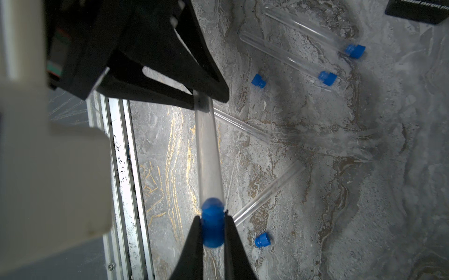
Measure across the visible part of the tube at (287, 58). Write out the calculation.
Real span: about 16.2 cm
Edge pixels: (239, 35), (334, 81)
Span in the image = sqrt((334 - 239)^2 + (81 - 35)^2) = 106 px
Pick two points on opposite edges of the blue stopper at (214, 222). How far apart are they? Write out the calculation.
Real span: about 1.3 cm
Edge pixels: (201, 222), (224, 223)
Span in the image = sqrt((224 - 201)^2 + (223 - 222)^2) = 23 px
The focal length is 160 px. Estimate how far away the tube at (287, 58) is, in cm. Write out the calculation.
Depth = focal length * real span / span in the image = 160 * 16.2 / 106 = 24.5 cm
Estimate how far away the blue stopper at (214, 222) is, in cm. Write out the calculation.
Depth = focal length * real span / span in the image = 160 * 1.3 / 23 = 9.0 cm
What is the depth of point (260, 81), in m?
0.247
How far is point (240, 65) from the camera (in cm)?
26.3
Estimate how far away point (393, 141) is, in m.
0.222
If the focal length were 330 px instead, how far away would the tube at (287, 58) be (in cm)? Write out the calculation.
Depth = focal length * real span / span in the image = 330 * 16.2 / 106 = 50.4 cm
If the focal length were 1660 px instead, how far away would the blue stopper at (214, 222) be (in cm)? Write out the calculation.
Depth = focal length * real span / span in the image = 1660 * 1.3 / 23 = 93.8 cm
